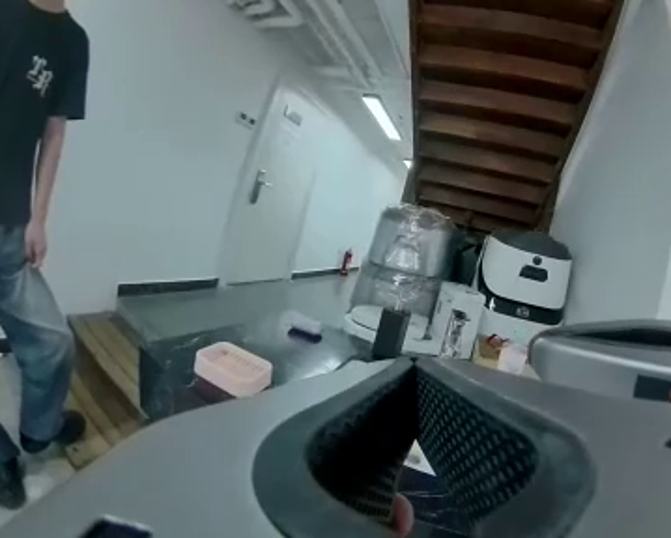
> Guess how far the dish @ column 236, row 368 is from the lens. [m] Use a full sentence.
The dish @ column 236, row 368 sits 0.50 m from the camera.
> How far is the spot at pixel column 470, row 180 beyond the counter @ column 163, row 348 as seen from the camera, in m? Use a full sentence.
The front-to-back separation from the counter @ column 163, row 348 back to the spot at pixel column 470, row 180 is 1.65 m.
> Of the spot at pixel column 634, row 372 and the staircase underside @ column 511, row 83, which lies nearer to the camera? Use a full sentence.
The spot at pixel column 634, row 372 and the staircase underside @ column 511, row 83 differ in depth, and the closer of them is the spot at pixel column 634, row 372.
> What's the camera's distance to the spot at pixel column 341, row 45, in m? Use a full sentence.
Seen from the camera, the spot at pixel column 341, row 45 lies at a depth of 1.90 m.
> So how far away from us is the spot at pixel column 288, row 258 in this picture, in m? Use a full sentence.
The spot at pixel column 288, row 258 has a depth from the camera of 3.43 m.
> depth check: the spot at pixel column 273, row 378 vs the spot at pixel column 589, row 318, which is farther
Use a full sentence.
In this photo, of the spot at pixel column 273, row 378 and the spot at pixel column 589, row 318, the more distant one is the spot at pixel column 589, row 318.
> Need depth of the spot at pixel column 580, row 236 from the camera. [m] Use a full sentence.
The spot at pixel column 580, row 236 is at a depth of 1.40 m.
> Give the 3D distance separating the dish @ column 236, row 368 and the counter @ column 163, row 348. [m] Use a full sentence.
Going straight from the dish @ column 236, row 368 to the counter @ column 163, row 348 covers 0.16 m.
